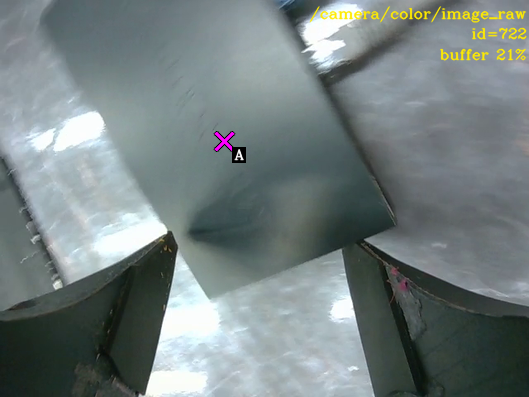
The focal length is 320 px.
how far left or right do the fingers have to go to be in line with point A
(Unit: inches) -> 0.6 inches to the left
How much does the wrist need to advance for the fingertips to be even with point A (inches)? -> about 1.1 inches
